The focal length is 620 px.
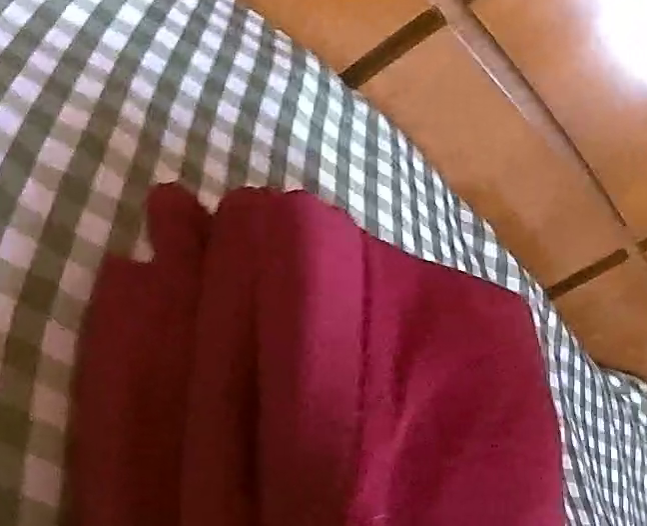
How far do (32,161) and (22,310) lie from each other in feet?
0.237

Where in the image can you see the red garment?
(368, 515)

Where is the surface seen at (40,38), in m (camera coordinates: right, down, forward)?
(-0.145, -0.120, 0.282)

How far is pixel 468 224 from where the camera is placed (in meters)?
0.600

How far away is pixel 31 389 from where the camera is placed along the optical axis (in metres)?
0.185

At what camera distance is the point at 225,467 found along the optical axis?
0.169 meters

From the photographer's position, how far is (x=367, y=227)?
0.433 metres

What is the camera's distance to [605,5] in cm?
47.5

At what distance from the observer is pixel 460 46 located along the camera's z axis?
0.515 m

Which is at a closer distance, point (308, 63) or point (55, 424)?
point (55, 424)

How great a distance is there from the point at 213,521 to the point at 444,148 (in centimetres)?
49.3

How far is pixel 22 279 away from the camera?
20.6cm

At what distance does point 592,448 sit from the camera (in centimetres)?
62.3

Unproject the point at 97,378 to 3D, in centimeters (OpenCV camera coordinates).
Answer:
(-7.9, 3.7, 20.2)

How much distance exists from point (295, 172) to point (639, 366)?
2.361 ft

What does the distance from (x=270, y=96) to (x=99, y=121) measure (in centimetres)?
15.6

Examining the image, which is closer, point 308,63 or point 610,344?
point 308,63

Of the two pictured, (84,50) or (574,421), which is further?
(574,421)
